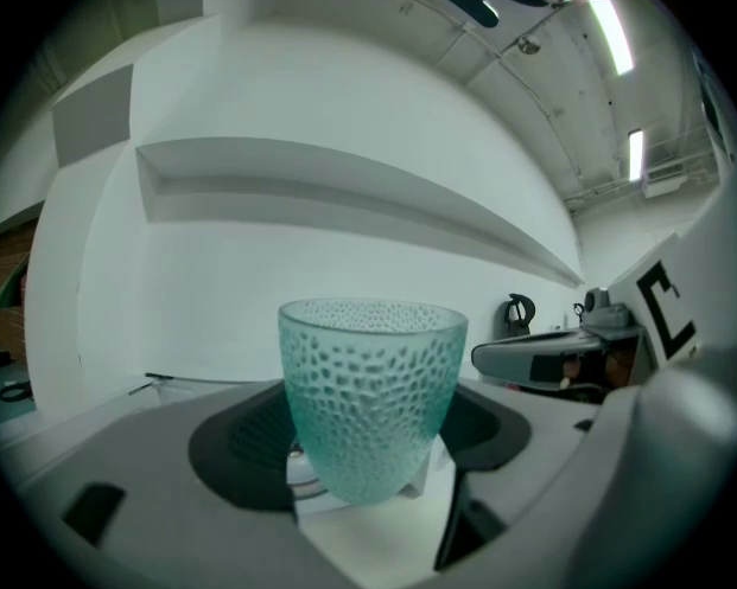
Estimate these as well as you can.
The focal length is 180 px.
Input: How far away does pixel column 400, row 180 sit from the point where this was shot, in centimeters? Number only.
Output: 48.6
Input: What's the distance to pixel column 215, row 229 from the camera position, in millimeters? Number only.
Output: 379
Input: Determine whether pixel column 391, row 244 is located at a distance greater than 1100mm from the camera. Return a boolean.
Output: False
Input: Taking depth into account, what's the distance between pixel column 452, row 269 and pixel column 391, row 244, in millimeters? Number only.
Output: 304
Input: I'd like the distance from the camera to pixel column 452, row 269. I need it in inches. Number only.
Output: 27.6
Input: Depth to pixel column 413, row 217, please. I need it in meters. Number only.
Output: 0.640
